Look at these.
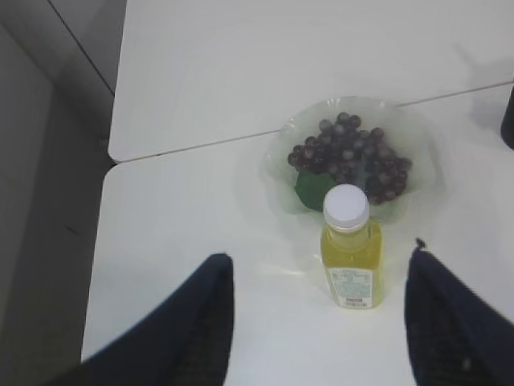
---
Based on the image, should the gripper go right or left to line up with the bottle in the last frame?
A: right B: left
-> A
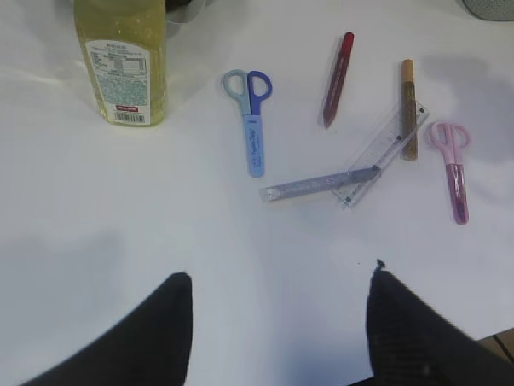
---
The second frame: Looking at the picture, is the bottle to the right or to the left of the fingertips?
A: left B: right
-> A
